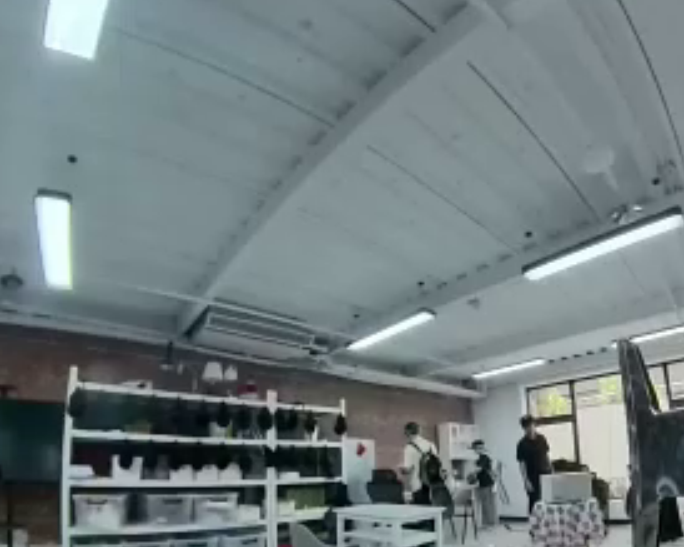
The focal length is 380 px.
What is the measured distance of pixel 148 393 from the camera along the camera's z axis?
316.7 cm

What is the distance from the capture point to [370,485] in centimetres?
374.8

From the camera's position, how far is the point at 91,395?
114.31 inches

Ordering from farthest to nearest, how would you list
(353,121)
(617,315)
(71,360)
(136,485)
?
(617,315) → (71,360) → (136,485) → (353,121)

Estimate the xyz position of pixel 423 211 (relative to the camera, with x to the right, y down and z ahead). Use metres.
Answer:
(0.563, -0.455, 2.732)

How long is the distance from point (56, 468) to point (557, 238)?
184.51 inches

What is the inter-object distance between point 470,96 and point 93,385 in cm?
347.8

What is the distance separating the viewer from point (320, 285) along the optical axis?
3781 mm

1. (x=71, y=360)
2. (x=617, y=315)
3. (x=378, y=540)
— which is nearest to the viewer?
(x=378, y=540)

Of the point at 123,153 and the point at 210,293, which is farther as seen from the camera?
the point at 210,293

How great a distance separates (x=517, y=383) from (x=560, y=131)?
381.4 cm

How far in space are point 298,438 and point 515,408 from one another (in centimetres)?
300.7

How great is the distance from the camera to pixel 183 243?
304.2 centimetres

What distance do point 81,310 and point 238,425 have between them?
2.139 meters

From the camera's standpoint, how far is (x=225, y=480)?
3.212 meters

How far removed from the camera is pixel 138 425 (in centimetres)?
304.2

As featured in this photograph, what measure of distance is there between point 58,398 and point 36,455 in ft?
2.278

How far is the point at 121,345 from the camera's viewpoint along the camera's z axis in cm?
378.3

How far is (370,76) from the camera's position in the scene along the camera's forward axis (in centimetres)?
184.8

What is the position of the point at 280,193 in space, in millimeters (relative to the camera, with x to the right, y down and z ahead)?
(-380, -506, 2465)

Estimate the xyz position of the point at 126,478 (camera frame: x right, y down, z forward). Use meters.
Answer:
(-1.972, 1.653, 2.756)
